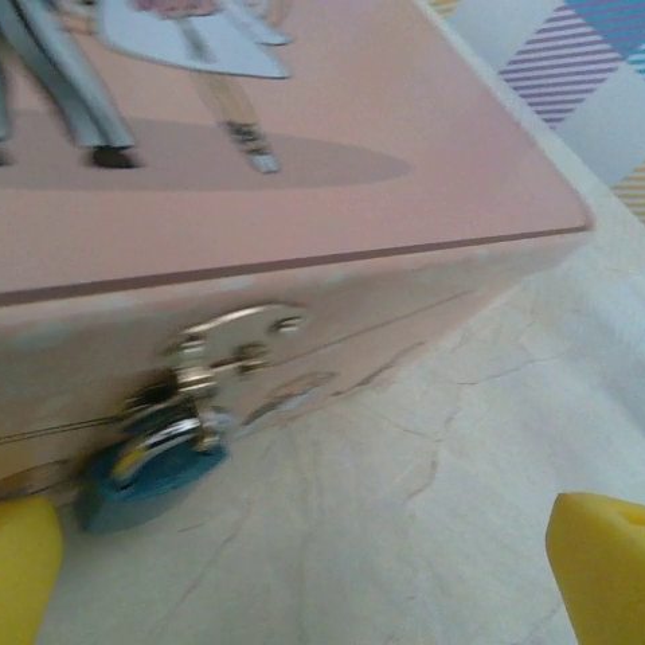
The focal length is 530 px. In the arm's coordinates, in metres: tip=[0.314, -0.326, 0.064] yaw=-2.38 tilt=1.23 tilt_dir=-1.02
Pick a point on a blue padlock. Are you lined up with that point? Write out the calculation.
Blue padlock: at (174, 429)
Going straight down, the gripper lands at: (203, 586)
Offset right in the picture: about -0.027 m
Offset up in the picture: about 0.008 m
Picture right, in the arm's axes = (cos(yaw), sin(yaw)) = (cos(-2.38), sin(-2.38)) = (-0.724, -0.690)
Picture up, in the arm's axes = (-sin(yaw), cos(yaw)) = (0.690, -0.724)
Move = offset right * picture right + offset up * picture up = -0.027 * (-0.724, -0.690) + 0.008 * (0.690, -0.724) = (0.025, 0.013) m
Target = tip + move = (0.314, -0.326) + (0.025, 0.013) = (0.339, -0.313) m
Distance to move = sqrt(0.025^2 + 0.013^2) = 0.028 m
Lined up (within 0.02 m)? 0.028 >= 0.02, so no
